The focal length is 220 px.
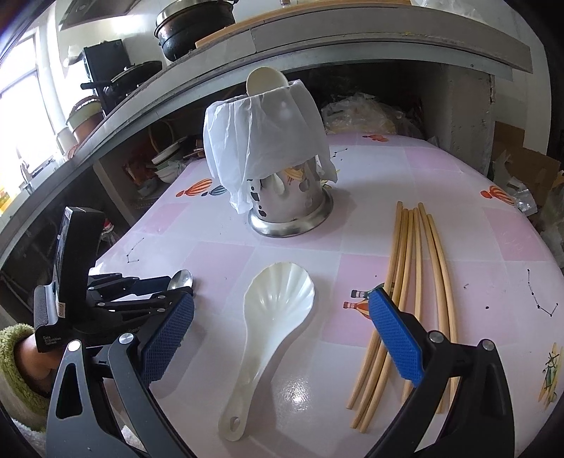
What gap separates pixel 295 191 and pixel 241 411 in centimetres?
22.3

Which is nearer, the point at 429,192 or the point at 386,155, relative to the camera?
the point at 429,192

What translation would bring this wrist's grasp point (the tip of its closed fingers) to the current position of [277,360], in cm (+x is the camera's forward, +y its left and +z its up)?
(2.5, 0.3, -6.7)

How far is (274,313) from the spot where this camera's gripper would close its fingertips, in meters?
0.071

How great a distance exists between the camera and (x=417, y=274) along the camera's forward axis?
0.169m

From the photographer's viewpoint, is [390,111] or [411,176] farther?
[390,111]

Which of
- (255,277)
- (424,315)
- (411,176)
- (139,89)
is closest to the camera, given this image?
(424,315)

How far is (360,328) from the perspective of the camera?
6.19 inches

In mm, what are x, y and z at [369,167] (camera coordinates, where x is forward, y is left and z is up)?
(336, -153, 110)

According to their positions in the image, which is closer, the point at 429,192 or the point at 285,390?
the point at 285,390

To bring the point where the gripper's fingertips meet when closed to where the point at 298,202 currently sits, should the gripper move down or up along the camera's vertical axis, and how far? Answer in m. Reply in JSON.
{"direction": "up", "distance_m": 0.071}

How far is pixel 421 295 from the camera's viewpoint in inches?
6.03

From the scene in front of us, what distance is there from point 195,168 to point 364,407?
0.601m

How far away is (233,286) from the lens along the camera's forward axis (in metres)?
0.225

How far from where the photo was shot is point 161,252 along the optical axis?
0.309 meters

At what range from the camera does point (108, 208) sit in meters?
1.091

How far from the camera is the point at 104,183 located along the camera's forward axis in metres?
0.841

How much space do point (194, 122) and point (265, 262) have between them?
3.764 feet

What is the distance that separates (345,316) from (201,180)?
0.434 m

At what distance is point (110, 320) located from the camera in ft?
0.366

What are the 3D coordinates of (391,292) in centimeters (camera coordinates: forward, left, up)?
(17.0, -10.1, -5.4)

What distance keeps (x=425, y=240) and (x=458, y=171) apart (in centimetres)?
20.5

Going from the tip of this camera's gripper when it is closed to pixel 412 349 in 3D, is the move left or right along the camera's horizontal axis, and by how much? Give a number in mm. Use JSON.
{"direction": "right", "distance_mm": 49}

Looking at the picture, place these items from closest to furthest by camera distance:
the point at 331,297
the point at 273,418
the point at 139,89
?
1. the point at 273,418
2. the point at 331,297
3. the point at 139,89

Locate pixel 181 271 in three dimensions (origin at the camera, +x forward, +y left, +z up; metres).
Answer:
(0.249, 0.123, -0.048)

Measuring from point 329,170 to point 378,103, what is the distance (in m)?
0.413

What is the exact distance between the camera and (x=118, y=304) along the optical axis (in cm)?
13.8
